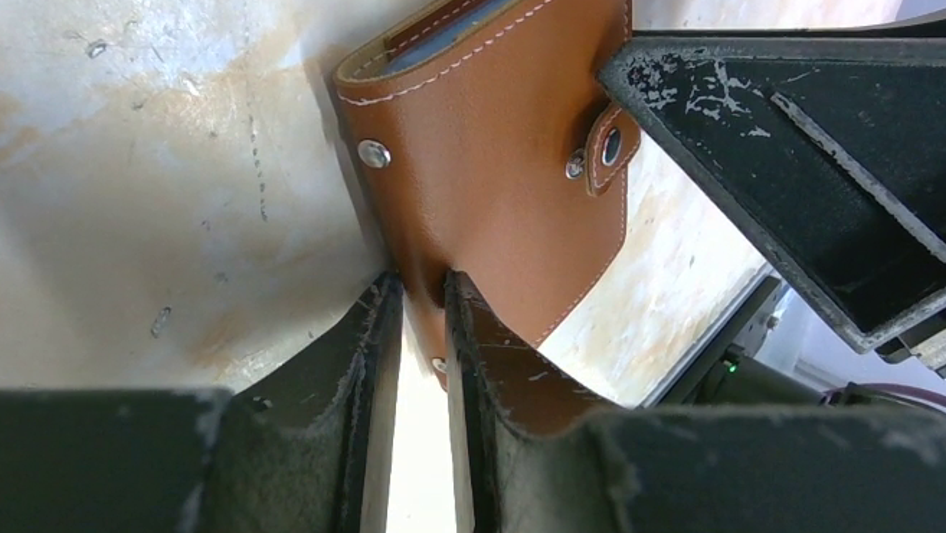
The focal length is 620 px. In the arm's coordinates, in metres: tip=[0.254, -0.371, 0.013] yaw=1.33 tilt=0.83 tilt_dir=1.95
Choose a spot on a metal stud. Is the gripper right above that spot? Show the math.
Metal stud: at (375, 156)
Spot straight below the gripper: (417, 286)
Gap right in the image: about -0.017 m
Gap up in the image: about 0.039 m
Image right, in the arm's axes = (cos(yaw), sin(yaw)) = (cos(1.33), sin(1.33)) = (0.238, 0.971)
Image up, in the arm's axes = (-sin(yaw), cos(yaw)) = (-0.971, 0.238)
Move = gap right * image right + gap up * image up = -0.017 * (0.238, 0.971) + 0.039 * (-0.971, 0.238) = (-0.042, -0.007) m
Goal = tip + move = (0.254, -0.371) + (-0.042, -0.007) = (0.212, -0.378) m
Length of the move = sqrt((-0.042)^2 + (-0.007)^2) = 0.043 m
Lined up (within 0.02 m)? 0.043 >= 0.02, so no
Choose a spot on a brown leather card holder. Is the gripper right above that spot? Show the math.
Brown leather card holder: at (494, 137)
Spot straight below the gripper: (417, 286)
Gap right in the image: about 0.012 m
Gap up in the image: about 0.038 m
Image right, in the arm's axes = (cos(yaw), sin(yaw)) = (cos(1.33), sin(1.33)) = (0.238, 0.971)
Image up, in the arm's axes = (-sin(yaw), cos(yaw)) = (-0.971, 0.238)
Move = gap right * image right + gap up * image up = 0.012 * (0.238, 0.971) + 0.038 * (-0.971, 0.238) = (-0.034, 0.021) m
Goal = tip + move = (0.254, -0.371) + (-0.034, 0.021) = (0.220, -0.350) m
Length of the move = sqrt((-0.034)^2 + 0.021^2) = 0.040 m
Lined up (within 0.02 m)? 0.040 >= 0.02, so no
